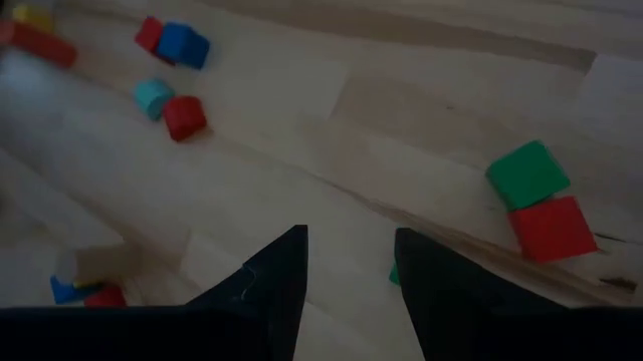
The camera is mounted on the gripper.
Sweeping your eyes across the image from right to left, which do you reach first, the green block at (525,174) or the small red block at (108,299)?
the green block
Where, left or right, would the small red block at (108,299) be in a left-right mirrored copy of the picture?
right
Taking x as the pixel column, increasing rightward, which object would argmax over x return: the green block at (525,174) or the red cube at (148,36)?
the green block
Would the small red block at (108,299) need a longer hook than the green block at (525,174) to pull it in to the camera?
yes
After spinning the image half a turn, is the red cube at (148,36) on the right-hand side?
yes
